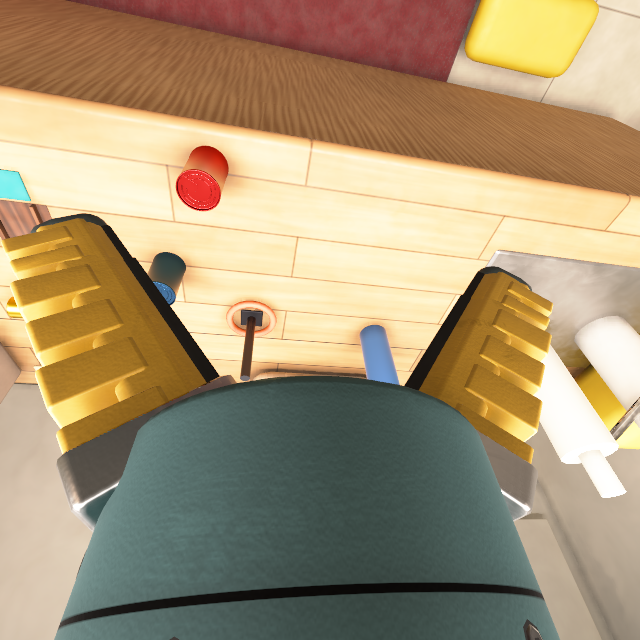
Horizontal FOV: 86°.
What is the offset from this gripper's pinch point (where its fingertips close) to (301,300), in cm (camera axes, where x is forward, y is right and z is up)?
(65.4, -3.6, 3.0)

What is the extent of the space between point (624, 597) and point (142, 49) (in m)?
3.402

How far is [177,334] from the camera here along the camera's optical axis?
0.073 metres

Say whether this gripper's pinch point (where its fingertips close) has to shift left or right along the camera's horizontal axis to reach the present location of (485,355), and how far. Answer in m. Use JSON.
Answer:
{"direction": "right", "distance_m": 0.045}

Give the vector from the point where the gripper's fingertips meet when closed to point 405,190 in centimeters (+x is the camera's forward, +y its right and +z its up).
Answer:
(48.1, 15.5, 21.2)

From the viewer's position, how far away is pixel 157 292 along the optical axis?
0.265ft

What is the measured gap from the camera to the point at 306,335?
858 mm

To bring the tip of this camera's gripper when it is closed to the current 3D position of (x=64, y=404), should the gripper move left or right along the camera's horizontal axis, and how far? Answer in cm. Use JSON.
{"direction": "left", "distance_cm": 3.6}

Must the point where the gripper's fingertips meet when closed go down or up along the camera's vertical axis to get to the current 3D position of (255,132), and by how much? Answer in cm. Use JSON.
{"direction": "up", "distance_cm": 27.3}

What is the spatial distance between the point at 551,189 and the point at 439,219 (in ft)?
0.647

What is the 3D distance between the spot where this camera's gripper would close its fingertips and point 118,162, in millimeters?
572

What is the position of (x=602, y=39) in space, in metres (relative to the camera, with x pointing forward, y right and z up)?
(1.231, 1.012, 1.005)

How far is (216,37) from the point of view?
1.089 meters

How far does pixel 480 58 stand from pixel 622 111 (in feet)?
2.374

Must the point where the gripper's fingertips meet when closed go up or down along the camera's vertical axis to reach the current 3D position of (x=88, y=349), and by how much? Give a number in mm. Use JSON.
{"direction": "down", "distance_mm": 19}

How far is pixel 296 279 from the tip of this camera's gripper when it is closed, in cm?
61.6

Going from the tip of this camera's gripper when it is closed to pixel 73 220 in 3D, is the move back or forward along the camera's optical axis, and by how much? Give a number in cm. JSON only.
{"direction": "back", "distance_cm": 2.7}

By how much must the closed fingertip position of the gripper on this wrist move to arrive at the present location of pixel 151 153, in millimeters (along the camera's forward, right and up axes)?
(414, -255, 244)

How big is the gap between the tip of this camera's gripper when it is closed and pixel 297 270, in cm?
60.1

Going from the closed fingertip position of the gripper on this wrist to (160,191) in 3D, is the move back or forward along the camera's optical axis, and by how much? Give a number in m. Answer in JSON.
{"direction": "forward", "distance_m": 0.458}
